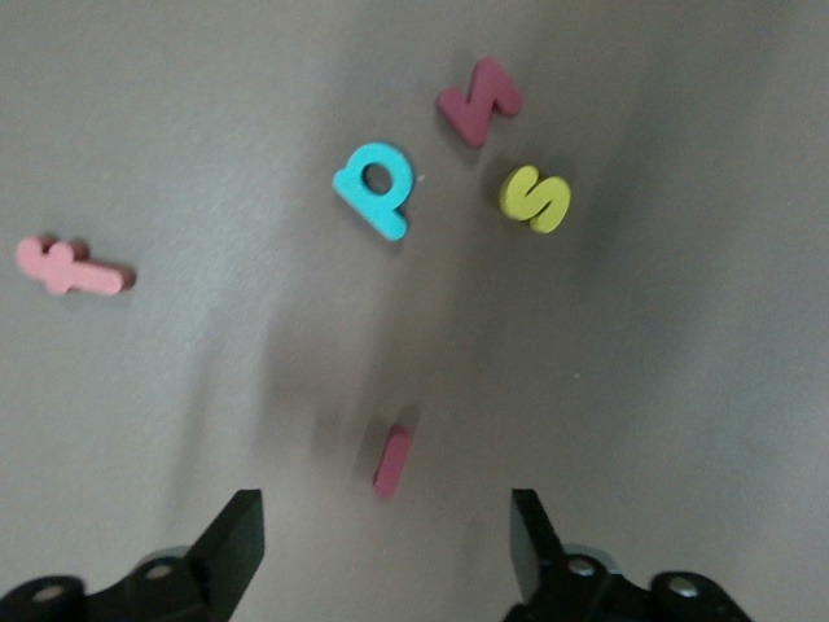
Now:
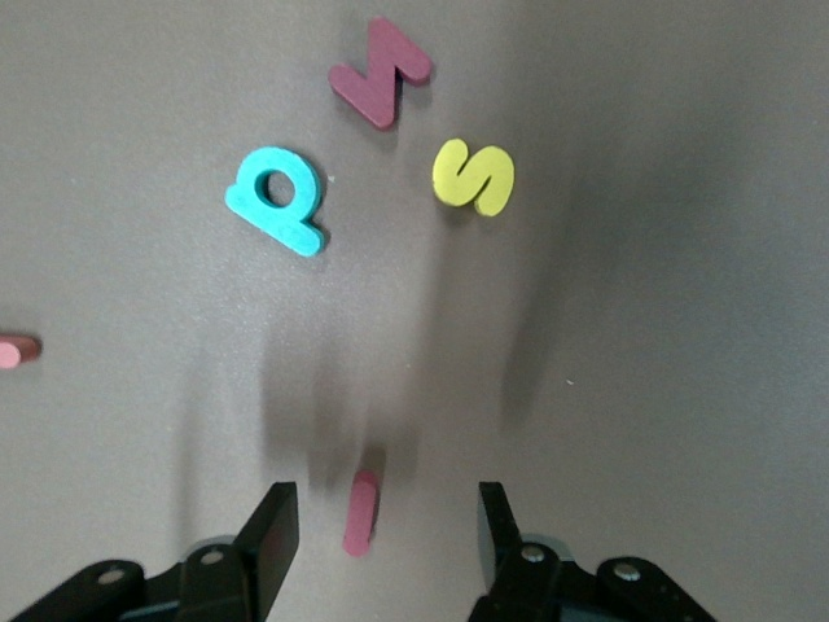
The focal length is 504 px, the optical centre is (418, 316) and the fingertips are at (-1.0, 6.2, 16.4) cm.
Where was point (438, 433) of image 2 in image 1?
[464, 403]
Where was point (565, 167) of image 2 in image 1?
[607, 205]
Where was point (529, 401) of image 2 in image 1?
[542, 386]
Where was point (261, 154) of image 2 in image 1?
[372, 148]
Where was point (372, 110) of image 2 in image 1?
[469, 130]
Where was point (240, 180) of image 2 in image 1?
[349, 166]
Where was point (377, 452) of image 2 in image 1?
[414, 411]
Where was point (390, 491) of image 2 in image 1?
[416, 447]
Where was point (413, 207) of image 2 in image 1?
[481, 215]
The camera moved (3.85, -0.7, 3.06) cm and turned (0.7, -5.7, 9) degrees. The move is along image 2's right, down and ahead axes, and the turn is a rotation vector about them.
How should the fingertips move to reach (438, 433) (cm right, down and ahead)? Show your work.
Match in image 1: (464, 403)
Lens distortion: small
Without the rotation = (464, 403) rotated by (-0.7, 5.7, -9) degrees = (529, 398)
Parallax in x = 529 − 438 = 91 px
Pixels from centre = 529 − 418 = 111 px
Depth = (focal length × move right − pixels from centre × move ahead) / parallax = (504 × 3.85 − 111 × 3.06) / 91 = (1940.4 − 339.66) / 91 = 1600.74 / 91 = 17.6 cm
Right of the camera = (x − centre x) × depth / focal length = (438 − 418) × 17.6 / 504 = 0.7 cm
Down from the camera = (y − centre y) × depth / focal length = (433 − 316) × 17.6 / 504 = 4.1 cm
Offset = (right, down, depth) − fingertips = (0.7, 4.1, 17.6) − (-1.0, 6.2, 16.4) = (1.7, -2.1, 1.2) cm
Would closing now pinch that exact spot? no
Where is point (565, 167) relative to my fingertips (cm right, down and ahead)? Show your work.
Match in image 1: (607, 205)
Lens distortion: small
Without the rotation = (607, 205) rotated by (-0.7, 5.7, -9) degrees = (645, 174)
Parallax in x = 645 − 565 = 80 px
Pixels from centre = 645 − 418 = 227 px
Depth = (focal length × move right − pixels from centre × move ahead) / parallax = (504 × 3.85 − 227 × 3.06) / 80 = (1940.4 − 694.62) / 80 = 1245.78 / 80 = 15.6 cm
Right of the camera = (x − centre x) × depth / focal length = (565 − 418) × 15.6 / 504 = 4.5 cm
Down from the camera = (y − centre y) × depth / focal length = (167 − 316) × 15.6 / 504 = -4.6 cm
Offset = (right, down, depth) − fingertips = (4.5, -4.6, 15.6) − (-1.0, 6.2, 16.4) = (5.5, -10.8, -0.8) cm
Would closing now pinch that exact spot? no
